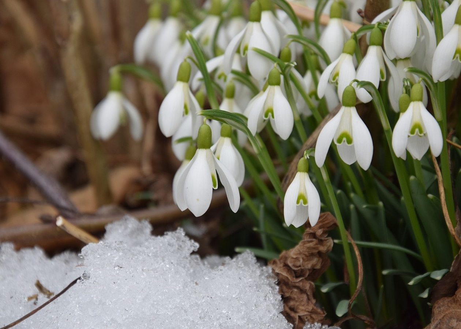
Question: Need the white snowdrop petal at (198, 184)'s length. [mm] Just the number.
Answer: 23

Question: Tell me how far into the scene the curved flower stem at (400, 173) sits, measured from the camera. [mm] Just the number.
Answer: 245

Question: How wide does the dry brown leaf at (304, 272) measure (mm)? Just the number.
Answer: 20

Question: To pick up the curved flower stem at (400, 173), how wide is it across (mm)? Just the number.
Answer: 4

Question: Width of the snowdrop flower at (204, 178) please. [mm] Just the number.
Answer: 20

Question: Determine whether the white snowdrop petal at (198, 184) is wider than 20 mm.
Answer: No

